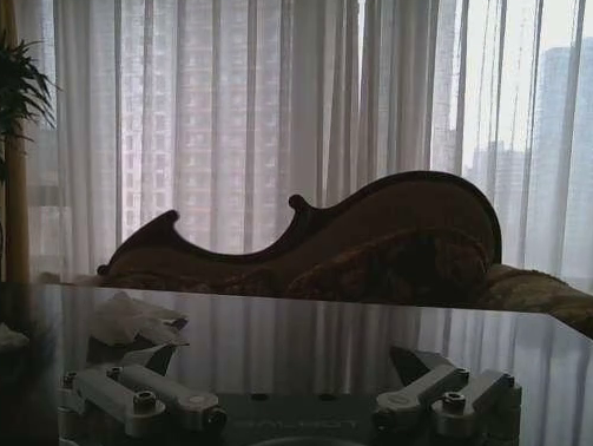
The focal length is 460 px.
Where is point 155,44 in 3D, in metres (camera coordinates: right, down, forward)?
(-0.783, -0.988, 2.535)

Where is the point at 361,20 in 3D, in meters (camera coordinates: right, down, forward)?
(0.332, -1.047, 2.466)

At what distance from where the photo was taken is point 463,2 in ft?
7.916

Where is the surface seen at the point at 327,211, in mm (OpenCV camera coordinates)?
(124, -45, 1924)

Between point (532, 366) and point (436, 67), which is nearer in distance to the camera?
point (532, 366)

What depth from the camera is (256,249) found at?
2.525m

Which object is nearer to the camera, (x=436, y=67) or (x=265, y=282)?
(x=265, y=282)

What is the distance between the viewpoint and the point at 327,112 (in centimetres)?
248.6

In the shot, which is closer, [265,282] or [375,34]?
[265,282]

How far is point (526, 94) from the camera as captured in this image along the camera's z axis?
7.855 feet

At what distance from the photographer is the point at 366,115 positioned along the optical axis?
2.465m

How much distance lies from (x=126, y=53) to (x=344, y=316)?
95.75 inches

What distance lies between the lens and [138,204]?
8.459 ft

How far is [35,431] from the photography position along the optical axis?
0.927 feet

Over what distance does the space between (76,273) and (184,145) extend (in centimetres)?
99.7

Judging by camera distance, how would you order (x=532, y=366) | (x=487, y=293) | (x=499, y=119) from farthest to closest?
(x=499, y=119) > (x=487, y=293) > (x=532, y=366)

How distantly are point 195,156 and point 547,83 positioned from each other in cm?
182.3

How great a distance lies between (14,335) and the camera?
423mm

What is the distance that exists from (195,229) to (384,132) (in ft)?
3.772

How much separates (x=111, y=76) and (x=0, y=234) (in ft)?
3.563

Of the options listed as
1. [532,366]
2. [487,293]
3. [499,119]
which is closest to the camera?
[532,366]

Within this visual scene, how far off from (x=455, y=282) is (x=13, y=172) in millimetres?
2421

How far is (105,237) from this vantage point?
261.2cm
